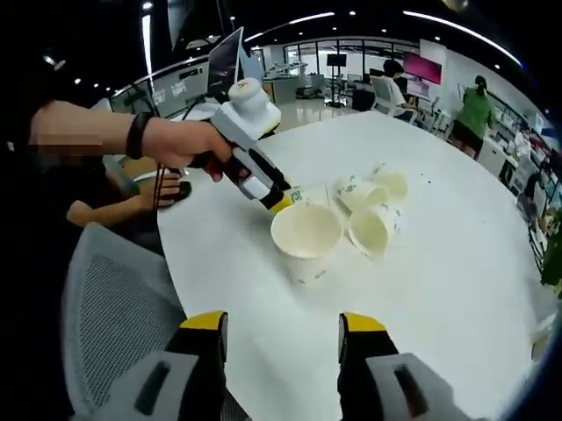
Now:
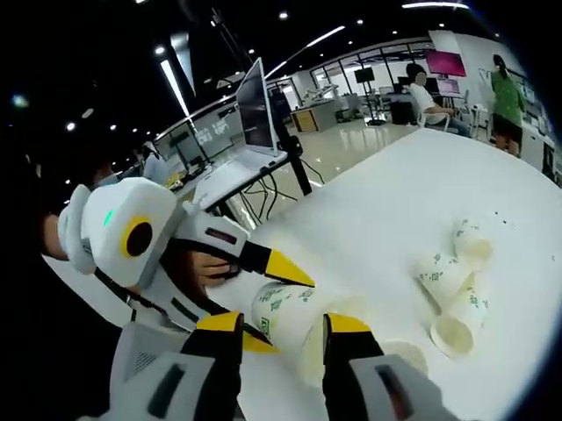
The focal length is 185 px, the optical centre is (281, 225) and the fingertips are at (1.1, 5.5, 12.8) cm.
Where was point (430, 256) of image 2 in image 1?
[348, 177]
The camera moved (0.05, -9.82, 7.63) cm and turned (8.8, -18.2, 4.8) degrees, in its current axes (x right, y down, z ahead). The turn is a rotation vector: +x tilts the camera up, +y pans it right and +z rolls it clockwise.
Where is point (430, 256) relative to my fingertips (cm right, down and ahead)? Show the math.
In image 1: (348, 177)
Lens distortion: too large to triangulate
Depth ≈ 19.2 cm
Right of the camera ≈ 20.6 cm
Down from the camera ≈ 4.3 cm
Offset = (right, down, depth) - fingertips = (20.6, 4.3, 19.2) - (1.1, 5.5, 12.8) = (19.5, -1.2, 6.4) cm
If I closed now, would that point be between the fingertips? no
